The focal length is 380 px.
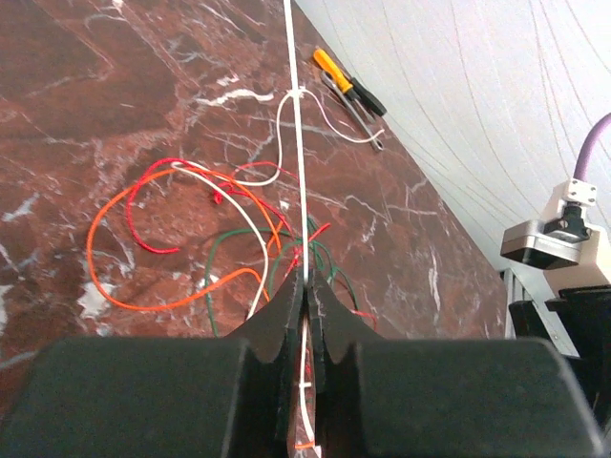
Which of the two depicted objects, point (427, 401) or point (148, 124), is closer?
point (427, 401)

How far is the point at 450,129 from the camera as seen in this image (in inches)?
24.43

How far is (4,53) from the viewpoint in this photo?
21.6cm

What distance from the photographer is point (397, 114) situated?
64.9 cm

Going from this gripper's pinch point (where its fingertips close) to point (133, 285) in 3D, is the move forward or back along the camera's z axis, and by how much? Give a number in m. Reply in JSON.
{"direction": "forward", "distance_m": 0.052}

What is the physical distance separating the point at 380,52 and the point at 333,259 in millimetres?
449

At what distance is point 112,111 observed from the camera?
0.248 metres

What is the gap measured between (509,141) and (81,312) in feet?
2.034

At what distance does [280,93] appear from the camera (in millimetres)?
413

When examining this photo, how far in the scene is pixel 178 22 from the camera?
0.350 meters

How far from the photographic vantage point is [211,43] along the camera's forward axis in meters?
0.370

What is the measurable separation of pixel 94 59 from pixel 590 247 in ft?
1.210

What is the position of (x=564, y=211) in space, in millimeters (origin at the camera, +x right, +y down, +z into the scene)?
(179, -13, 257)

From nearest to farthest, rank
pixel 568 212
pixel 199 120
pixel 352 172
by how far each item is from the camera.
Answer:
pixel 568 212 < pixel 199 120 < pixel 352 172

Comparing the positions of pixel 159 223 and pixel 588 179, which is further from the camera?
pixel 588 179

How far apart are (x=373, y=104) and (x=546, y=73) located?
248mm

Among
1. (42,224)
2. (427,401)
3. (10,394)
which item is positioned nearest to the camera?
(427,401)

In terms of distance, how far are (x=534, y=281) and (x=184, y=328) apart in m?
0.658

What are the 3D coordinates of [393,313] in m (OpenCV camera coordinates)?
(0.083, 0.079, 0.355)

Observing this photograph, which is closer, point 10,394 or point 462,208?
point 10,394

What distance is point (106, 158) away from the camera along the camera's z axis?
0.747 ft

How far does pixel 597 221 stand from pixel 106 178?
0.670m

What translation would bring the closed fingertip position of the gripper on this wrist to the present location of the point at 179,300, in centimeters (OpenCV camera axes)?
(-6.7, 2.2, 6.5)

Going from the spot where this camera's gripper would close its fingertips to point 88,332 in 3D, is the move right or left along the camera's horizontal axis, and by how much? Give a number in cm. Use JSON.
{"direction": "left", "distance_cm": 9.8}

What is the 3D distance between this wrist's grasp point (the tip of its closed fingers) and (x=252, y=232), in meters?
0.137

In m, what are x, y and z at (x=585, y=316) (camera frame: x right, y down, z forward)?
(0.196, 0.060, 0.259)

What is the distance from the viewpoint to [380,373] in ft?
0.107
